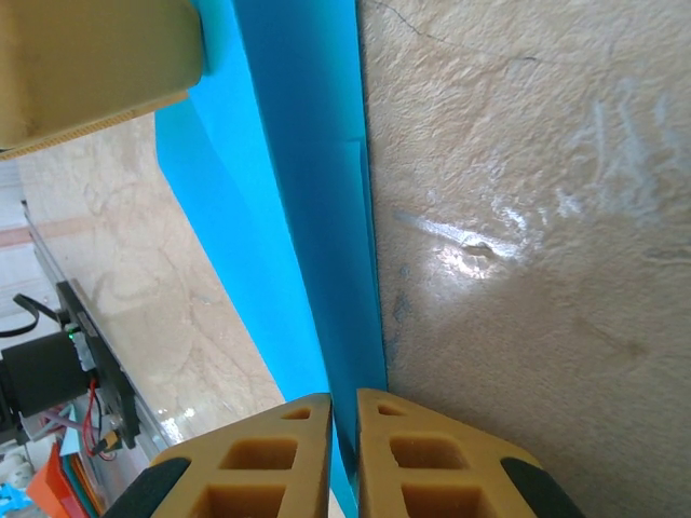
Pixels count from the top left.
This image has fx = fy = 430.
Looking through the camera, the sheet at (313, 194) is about 8.8 cm away.
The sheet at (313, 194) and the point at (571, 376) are 5.6 cm apart.
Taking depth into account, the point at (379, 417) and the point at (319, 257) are 3.4 cm apart.
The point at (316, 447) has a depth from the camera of 6.7 cm.
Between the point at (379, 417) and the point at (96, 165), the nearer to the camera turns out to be the point at (379, 417).
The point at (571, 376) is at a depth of 6.3 cm.
